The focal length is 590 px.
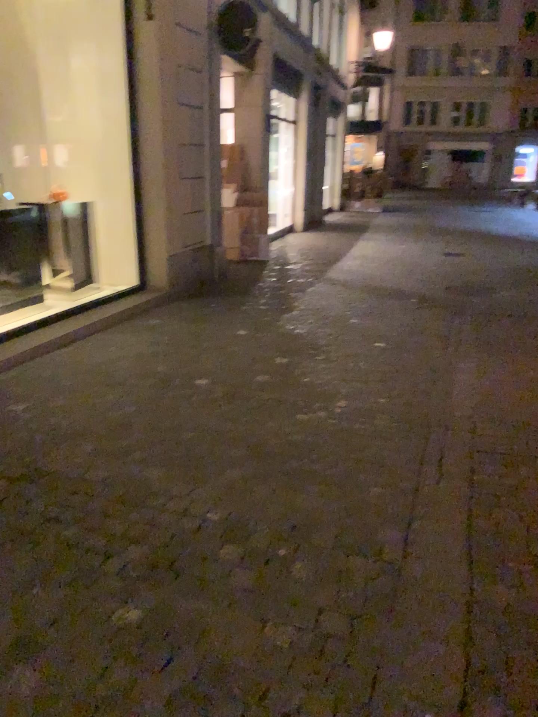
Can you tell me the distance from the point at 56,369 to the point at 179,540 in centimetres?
214

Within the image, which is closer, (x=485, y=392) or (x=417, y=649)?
(x=417, y=649)

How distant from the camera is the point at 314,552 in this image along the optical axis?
2.27m

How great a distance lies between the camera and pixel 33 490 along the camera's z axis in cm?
259

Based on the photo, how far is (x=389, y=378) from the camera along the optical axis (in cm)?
415

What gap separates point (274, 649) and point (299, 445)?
1399 millimetres

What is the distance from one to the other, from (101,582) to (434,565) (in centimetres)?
121

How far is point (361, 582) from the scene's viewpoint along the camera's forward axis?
6.95 feet

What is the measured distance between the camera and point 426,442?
3.22 m

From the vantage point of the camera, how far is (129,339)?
4773 mm

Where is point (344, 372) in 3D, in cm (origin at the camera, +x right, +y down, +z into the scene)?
(55, 16, 422)

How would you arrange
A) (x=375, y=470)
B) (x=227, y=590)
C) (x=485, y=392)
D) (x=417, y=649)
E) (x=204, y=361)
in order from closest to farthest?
1. (x=417, y=649)
2. (x=227, y=590)
3. (x=375, y=470)
4. (x=485, y=392)
5. (x=204, y=361)

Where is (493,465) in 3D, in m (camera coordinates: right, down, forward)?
(1.13, 0.57, 2.98)

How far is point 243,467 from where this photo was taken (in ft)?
9.45

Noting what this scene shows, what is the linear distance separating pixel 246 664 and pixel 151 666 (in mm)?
276

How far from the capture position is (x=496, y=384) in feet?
13.6

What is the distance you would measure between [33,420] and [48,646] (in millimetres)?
1702

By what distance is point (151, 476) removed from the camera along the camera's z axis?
109 inches

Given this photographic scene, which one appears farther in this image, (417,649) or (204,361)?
(204,361)

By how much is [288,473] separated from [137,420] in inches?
38.9

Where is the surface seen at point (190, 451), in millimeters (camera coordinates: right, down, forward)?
(-393, 510, 3021)

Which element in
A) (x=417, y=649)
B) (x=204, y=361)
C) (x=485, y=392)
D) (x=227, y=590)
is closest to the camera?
(x=417, y=649)
